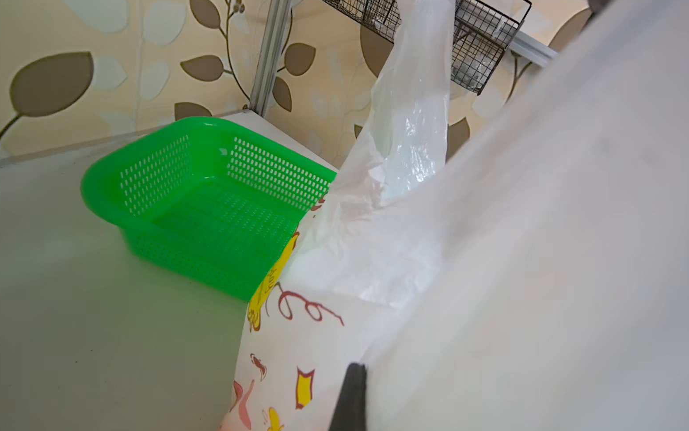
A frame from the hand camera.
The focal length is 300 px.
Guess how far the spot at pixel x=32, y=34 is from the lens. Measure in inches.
around 15.6 inches
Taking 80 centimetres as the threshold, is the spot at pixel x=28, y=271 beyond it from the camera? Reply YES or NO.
NO
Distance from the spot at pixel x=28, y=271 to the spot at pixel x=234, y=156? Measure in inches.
around 11.0 inches
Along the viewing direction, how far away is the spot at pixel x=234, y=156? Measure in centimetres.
around 53.0 centimetres
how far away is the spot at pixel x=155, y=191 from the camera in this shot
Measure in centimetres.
around 43.3 centimetres
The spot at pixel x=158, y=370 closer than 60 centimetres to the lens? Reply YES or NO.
YES
